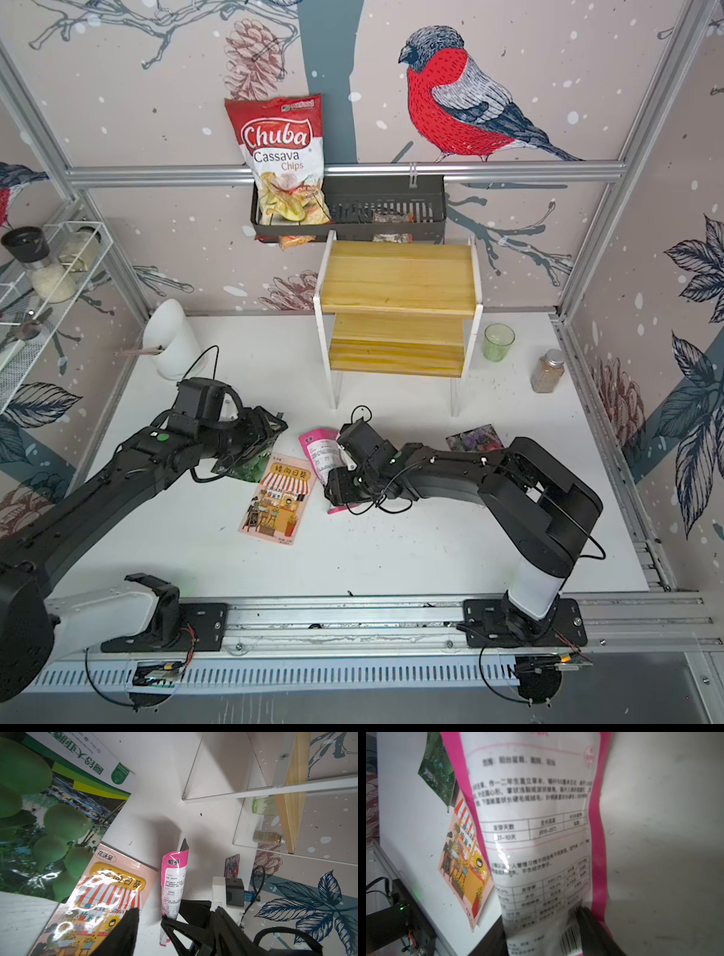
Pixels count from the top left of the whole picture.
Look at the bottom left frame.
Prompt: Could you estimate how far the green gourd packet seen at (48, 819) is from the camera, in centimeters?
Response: 13.1 cm.

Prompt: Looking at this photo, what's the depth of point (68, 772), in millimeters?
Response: 138 mm.

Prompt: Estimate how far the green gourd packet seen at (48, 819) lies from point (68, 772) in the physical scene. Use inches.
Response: 2.0 in.

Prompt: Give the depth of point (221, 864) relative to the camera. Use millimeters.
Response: 414 mm.

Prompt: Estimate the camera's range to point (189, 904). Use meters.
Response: 0.237 m.

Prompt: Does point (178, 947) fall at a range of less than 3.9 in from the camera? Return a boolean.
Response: False

